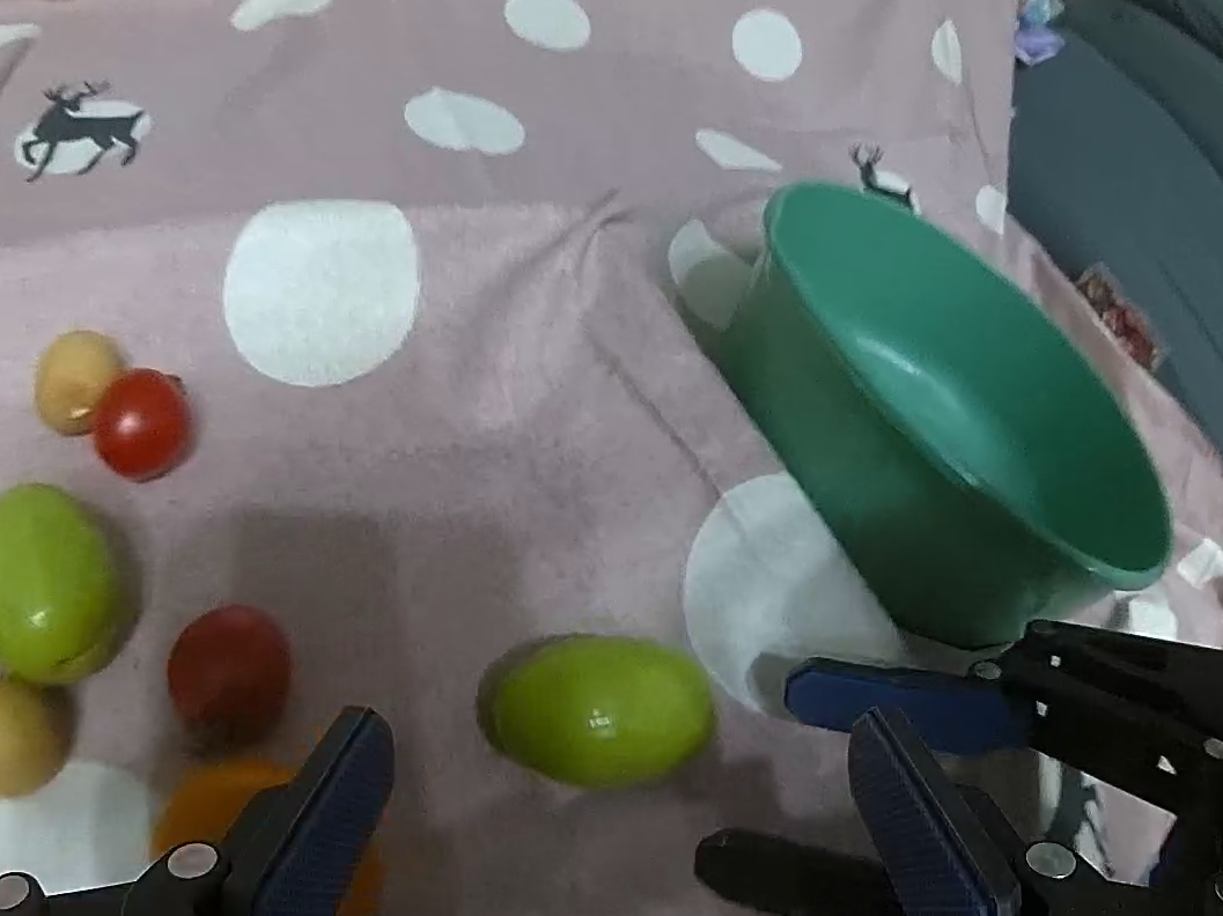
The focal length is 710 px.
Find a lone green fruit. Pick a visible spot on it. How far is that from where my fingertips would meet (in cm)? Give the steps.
Where the fingertips would meet: pixel (623, 709), depth ≈ 13.1 cm
Lone green fruit: pixel (595, 708), depth ≈ 14.9 cm
Forward = object depth - fingertip depth = 14.9 - 13.1 = 1.8 cm
Right of the fingertips ≈ -0.6 cm
Down from the fingertips ≈ 0.5 cm
Straight-line distance = sqrt(forward^2 + right^2 + down^2) = sqrt(1.8^2 + (-0.6)^2 + 0.5^2) = 2.0 cm
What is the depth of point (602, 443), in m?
0.22
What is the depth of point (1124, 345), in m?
0.58
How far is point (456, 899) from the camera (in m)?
0.14
